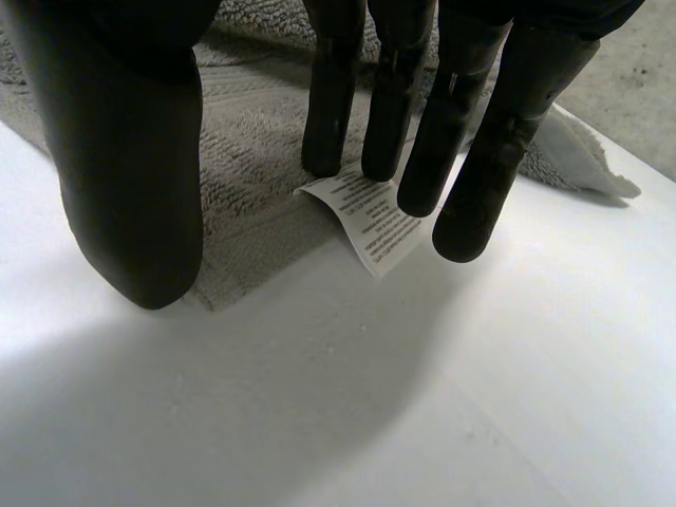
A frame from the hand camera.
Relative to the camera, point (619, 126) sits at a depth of 52 cm.
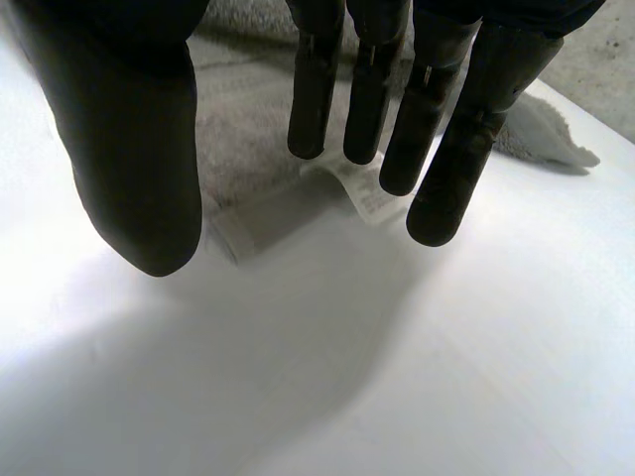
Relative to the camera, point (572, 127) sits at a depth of 48 cm.
